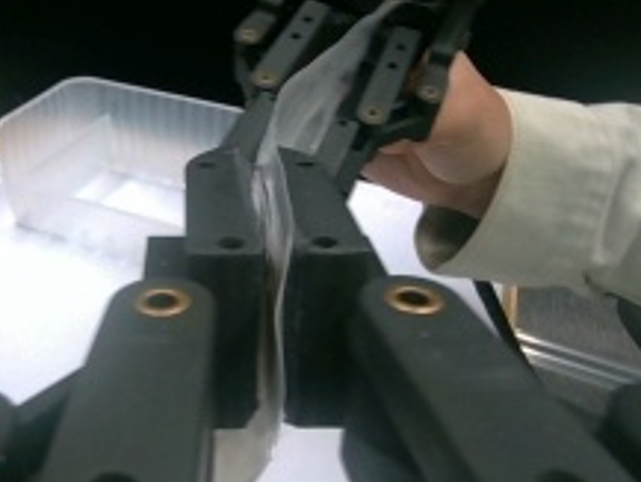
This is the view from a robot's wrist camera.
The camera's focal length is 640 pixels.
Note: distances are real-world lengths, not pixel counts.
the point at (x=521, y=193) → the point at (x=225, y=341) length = 266mm.
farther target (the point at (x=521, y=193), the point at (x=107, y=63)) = The point at (x=107, y=63).
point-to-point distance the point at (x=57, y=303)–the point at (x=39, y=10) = 1005mm.
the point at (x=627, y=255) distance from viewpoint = 348mm.
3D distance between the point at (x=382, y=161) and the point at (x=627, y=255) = 131mm.
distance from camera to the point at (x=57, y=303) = 460mm.
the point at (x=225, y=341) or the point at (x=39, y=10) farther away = The point at (x=39, y=10).
